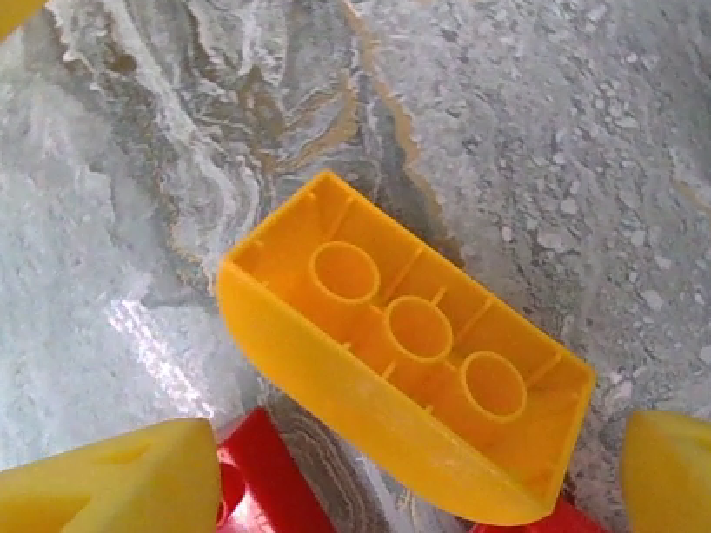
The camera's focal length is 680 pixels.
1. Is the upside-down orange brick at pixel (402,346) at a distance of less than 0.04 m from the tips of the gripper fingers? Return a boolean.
true
